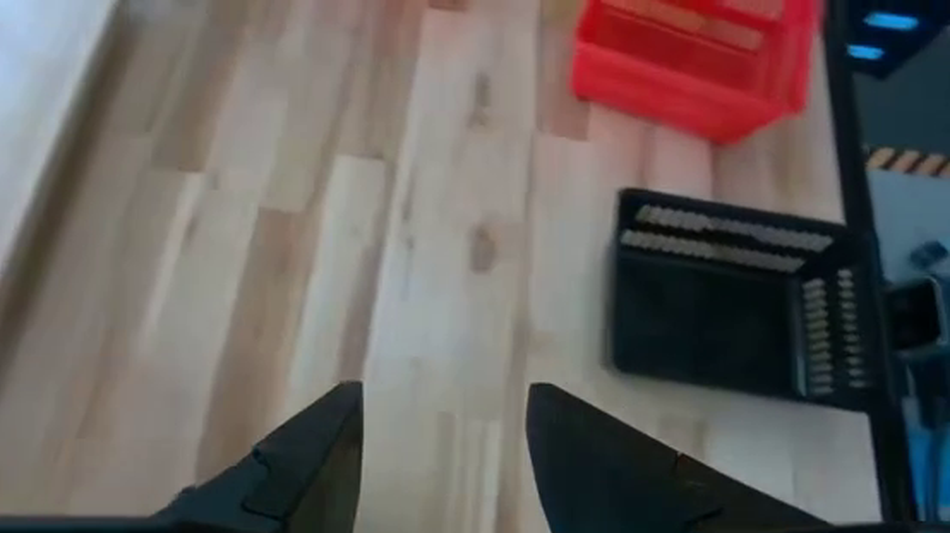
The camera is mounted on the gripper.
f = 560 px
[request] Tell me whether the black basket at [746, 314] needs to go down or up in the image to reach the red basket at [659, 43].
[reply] up
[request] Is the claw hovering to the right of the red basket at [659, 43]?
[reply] no
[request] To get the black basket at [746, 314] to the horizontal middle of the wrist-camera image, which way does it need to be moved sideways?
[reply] left
